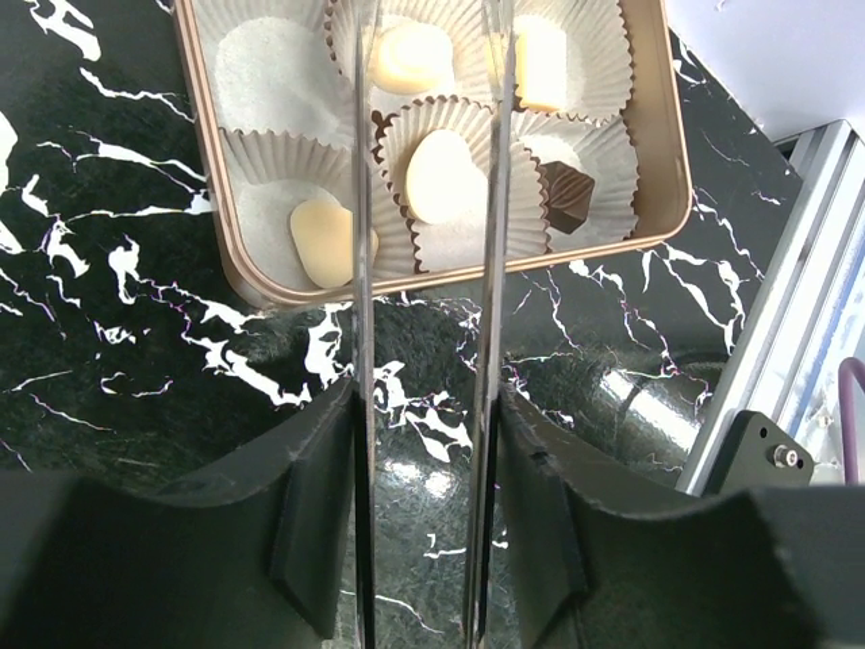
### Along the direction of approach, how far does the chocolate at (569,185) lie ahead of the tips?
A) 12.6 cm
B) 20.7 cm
A) 12.6 cm

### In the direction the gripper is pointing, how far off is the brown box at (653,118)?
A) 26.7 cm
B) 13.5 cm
B) 13.5 cm

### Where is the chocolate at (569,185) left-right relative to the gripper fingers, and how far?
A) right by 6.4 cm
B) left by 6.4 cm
A) right by 6.4 cm

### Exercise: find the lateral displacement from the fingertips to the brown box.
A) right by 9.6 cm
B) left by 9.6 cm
A) right by 9.6 cm

